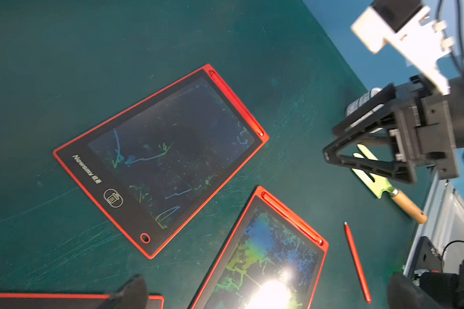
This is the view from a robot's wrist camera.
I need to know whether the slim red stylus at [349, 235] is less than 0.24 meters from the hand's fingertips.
no
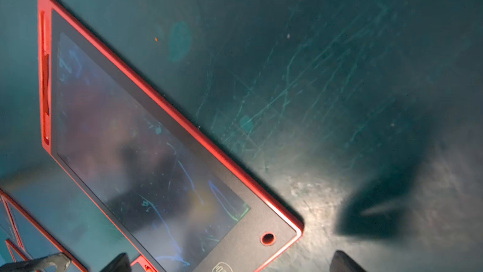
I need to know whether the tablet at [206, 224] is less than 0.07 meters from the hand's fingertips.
yes
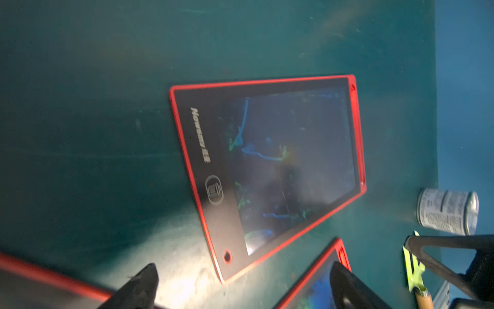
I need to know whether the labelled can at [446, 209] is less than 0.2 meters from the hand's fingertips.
no
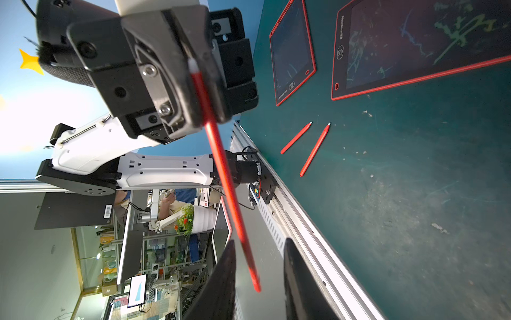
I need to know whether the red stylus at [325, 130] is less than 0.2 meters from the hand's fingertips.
no
